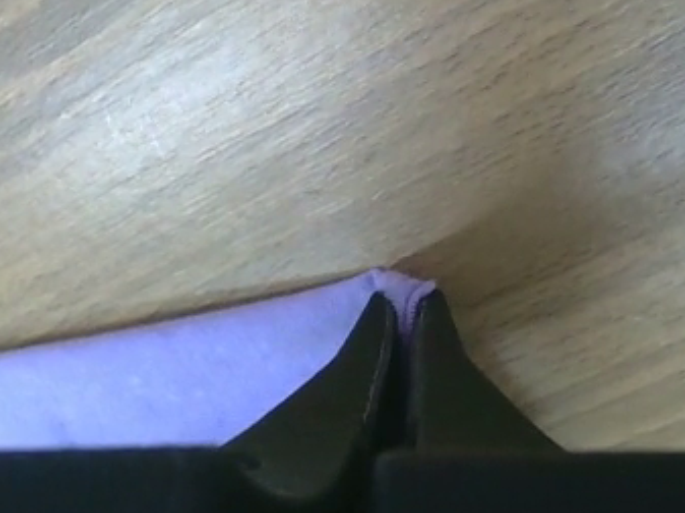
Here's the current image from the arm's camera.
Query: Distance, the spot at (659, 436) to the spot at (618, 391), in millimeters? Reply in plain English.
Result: The segment joining the spot at (659, 436) and the spot at (618, 391) has a length of 13 millimeters.
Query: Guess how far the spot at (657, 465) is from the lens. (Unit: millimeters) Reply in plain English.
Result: Along the camera's viewing axis, the spot at (657, 465) is 33 millimeters out.
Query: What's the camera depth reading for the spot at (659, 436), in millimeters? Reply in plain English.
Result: The spot at (659, 436) is at a depth of 151 millimeters.
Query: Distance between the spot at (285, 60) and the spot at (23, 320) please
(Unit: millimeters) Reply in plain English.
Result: The spot at (285, 60) and the spot at (23, 320) are 82 millimeters apart.
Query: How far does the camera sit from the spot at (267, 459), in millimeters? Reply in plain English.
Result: The camera depth at the spot at (267, 459) is 79 millimeters.
